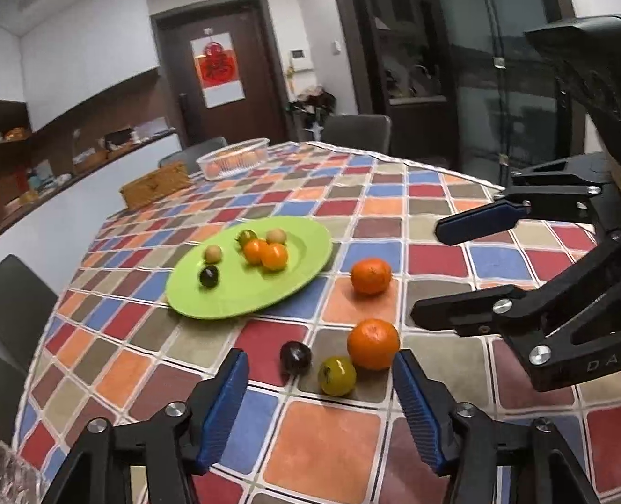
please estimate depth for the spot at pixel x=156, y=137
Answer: Roughly 66.6 in from the viewpoint.
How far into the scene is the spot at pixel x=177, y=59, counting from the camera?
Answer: About 71.7 in.
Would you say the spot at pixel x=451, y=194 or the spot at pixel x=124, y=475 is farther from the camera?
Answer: It's the spot at pixel x=451, y=194.
